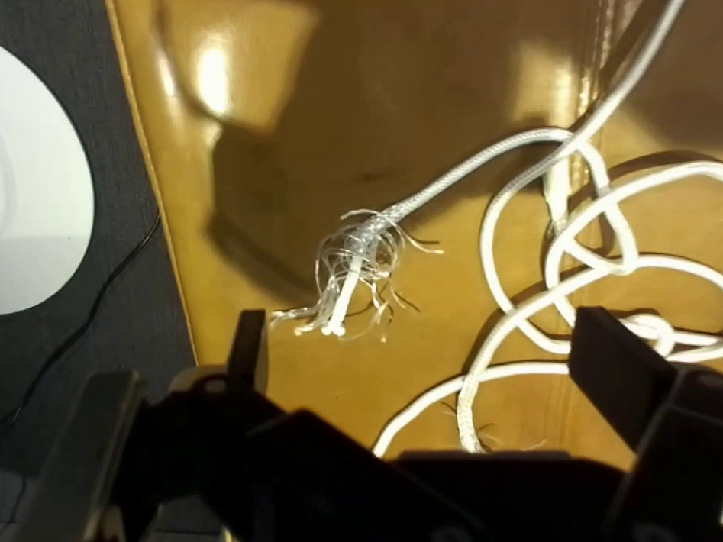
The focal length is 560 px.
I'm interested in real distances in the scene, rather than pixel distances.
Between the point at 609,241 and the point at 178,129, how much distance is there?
22.4 centimetres

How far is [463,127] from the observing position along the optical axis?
10.77 inches

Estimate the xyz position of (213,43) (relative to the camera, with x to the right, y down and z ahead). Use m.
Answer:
(-0.070, -0.108, 0.261)

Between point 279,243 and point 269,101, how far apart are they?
0.07 metres

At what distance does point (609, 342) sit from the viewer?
5.71 inches

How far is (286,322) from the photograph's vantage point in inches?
12.44

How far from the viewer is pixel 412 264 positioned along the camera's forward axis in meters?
0.30

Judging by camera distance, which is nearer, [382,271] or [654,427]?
[654,427]

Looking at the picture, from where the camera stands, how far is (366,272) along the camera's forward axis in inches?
11.94

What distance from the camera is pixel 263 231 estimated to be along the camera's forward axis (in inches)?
11.61

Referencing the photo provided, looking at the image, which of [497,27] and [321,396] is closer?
[497,27]

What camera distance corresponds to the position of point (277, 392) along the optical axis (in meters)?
0.34

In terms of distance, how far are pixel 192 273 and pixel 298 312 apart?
63 mm

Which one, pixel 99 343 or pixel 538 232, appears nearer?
pixel 538 232

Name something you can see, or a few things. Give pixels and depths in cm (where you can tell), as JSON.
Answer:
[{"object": "thin white cord", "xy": [695, 170]}, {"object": "tan leather chair seat", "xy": [321, 388], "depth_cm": 33.3}]

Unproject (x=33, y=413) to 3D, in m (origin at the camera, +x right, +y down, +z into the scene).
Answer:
(-0.768, 0.334, 1.259)

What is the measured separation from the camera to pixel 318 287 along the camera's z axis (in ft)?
1.01

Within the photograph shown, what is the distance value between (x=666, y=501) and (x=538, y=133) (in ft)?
0.72
